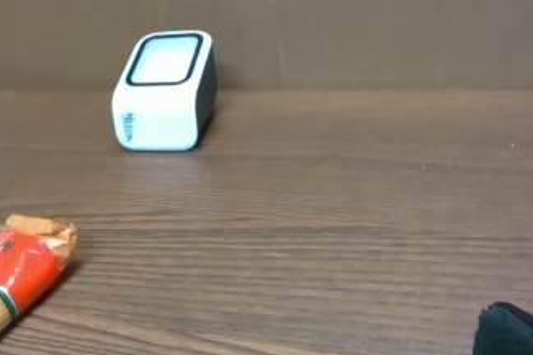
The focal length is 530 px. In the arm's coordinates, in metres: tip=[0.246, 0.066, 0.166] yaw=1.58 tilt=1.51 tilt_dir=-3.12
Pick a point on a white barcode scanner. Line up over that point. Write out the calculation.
White barcode scanner: at (164, 97)
Where the gripper would land: below the picture
Offset right in the picture ≈ -0.074 m
Offset up in the picture ≈ 0.409 m
Picture right, in the arm's axes = (cos(yaw), sin(yaw)) = (cos(1.58), sin(1.58)) = (-0.009, 1.000)
Picture up, in the arm's axes = (-sin(yaw), cos(yaw)) = (-1.000, -0.009)
Move = offset right × picture right + offset up × picture up = -0.074 × (-0.009, 1.000) + 0.409 × (-1.000, -0.009) = (-0.408, -0.078) m
Goal = tip + move = (0.246, 0.066) + (-0.408, -0.078) = (-0.162, -0.012) m
Distance to move = √((-0.408)² + (-0.078)²) = 0.415 m
Already lined up (within 0.02 m)? 0.415 ≥ 0.02, so no
